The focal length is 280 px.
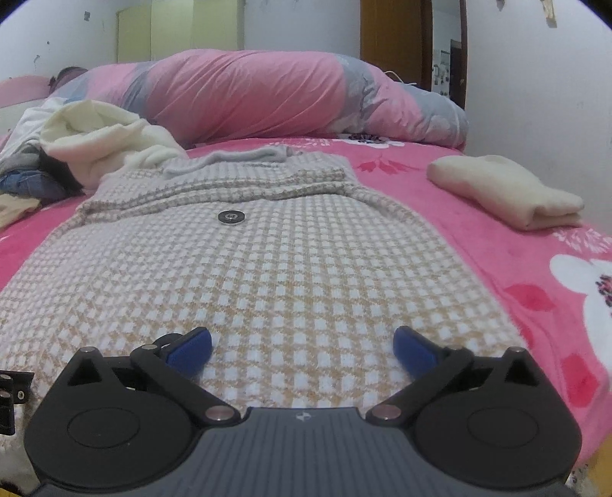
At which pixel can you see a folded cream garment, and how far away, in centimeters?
(505,195), 33.1 centimeters

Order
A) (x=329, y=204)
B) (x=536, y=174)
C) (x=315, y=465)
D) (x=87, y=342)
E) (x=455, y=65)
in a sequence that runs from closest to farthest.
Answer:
(x=315, y=465) < (x=87, y=342) < (x=329, y=204) < (x=536, y=174) < (x=455, y=65)

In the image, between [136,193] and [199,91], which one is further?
[199,91]

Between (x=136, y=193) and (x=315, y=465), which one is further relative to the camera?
(x=136, y=193)

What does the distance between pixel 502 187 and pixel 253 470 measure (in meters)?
0.455

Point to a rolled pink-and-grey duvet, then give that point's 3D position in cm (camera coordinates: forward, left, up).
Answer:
[268, 96], at (67.3, 9.6, 44.1)

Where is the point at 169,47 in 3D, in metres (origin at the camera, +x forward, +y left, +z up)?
(1.541, 1.023, 1.625)

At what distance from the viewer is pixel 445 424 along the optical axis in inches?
1.95

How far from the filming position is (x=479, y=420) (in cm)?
4.8

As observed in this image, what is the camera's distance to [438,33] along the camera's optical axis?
1.788 m

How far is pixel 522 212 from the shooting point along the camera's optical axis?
0.298 m

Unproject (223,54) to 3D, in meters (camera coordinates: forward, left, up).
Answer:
(0.620, 0.225, 0.574)

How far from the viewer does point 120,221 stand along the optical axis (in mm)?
317

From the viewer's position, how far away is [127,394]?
0.184 ft

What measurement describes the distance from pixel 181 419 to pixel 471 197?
478 millimetres

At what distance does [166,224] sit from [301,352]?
21.8 centimetres

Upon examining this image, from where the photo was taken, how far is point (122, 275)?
196 mm

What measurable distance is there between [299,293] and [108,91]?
84.0cm

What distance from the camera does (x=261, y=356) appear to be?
0.139m
